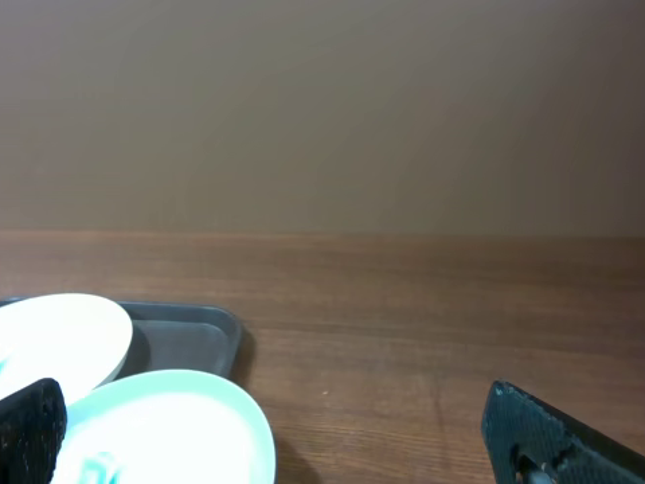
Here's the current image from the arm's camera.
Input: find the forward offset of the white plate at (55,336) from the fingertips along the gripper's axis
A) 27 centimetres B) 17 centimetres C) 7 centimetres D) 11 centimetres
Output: A) 27 centimetres
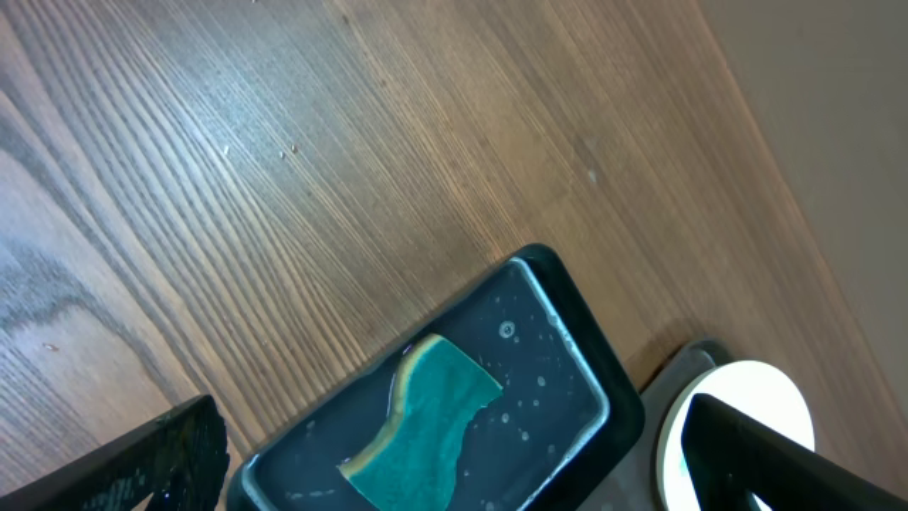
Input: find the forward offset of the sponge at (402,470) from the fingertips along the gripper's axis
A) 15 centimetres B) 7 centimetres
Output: A) 15 centimetres
